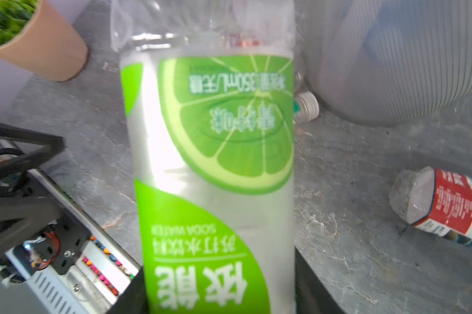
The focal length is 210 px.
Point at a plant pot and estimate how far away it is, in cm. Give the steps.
Position in the image: (48, 48)
Edge pixels: (20, 67), (48, 1)
Span in pixels = √((48 - 20)² + (67 - 1)²) = 72 px
Physical span ≈ 12.3 cm
Distance from the camera = focal length · physical span / span in pixels = 210 · 12.3 / 72 = 35.9 cm
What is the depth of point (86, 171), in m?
0.390
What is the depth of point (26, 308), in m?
0.339
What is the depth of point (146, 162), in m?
0.058
